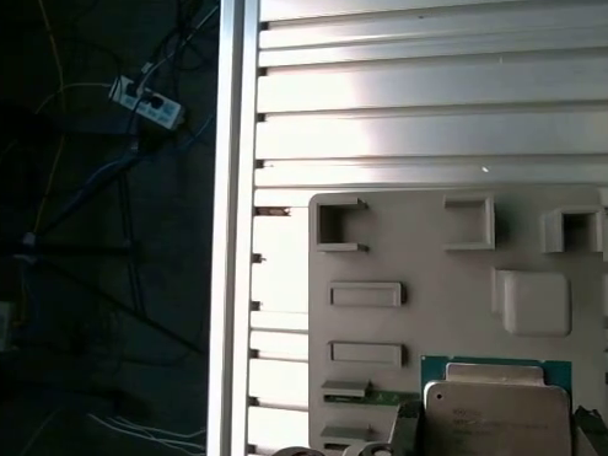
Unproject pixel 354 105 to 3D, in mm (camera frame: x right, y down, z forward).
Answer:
(33, -80, 316)

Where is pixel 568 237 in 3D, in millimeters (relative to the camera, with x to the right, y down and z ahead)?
(148, 5, 263)

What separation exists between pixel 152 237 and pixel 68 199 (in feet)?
0.949

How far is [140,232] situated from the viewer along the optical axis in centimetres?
133.2

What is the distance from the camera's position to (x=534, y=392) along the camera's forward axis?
5.48 inches

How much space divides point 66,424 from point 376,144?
140.4 centimetres

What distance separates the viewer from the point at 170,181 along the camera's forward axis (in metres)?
1.323

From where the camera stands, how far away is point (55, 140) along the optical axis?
1.425m

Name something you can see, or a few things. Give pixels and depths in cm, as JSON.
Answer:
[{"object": "cpu", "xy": [498, 430], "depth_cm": 13.8}, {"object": "grey tray", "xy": [436, 257], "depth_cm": 28.1}]

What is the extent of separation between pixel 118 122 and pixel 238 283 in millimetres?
1175

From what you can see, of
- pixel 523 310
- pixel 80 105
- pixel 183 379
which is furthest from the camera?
pixel 80 105

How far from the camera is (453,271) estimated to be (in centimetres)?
27.8

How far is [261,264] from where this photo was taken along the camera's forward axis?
337 mm

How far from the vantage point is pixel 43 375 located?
139.1cm

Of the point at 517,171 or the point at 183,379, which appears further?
the point at 183,379

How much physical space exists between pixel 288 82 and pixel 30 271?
1.348 metres

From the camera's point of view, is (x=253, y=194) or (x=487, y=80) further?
(x=253, y=194)

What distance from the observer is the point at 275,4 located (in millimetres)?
337
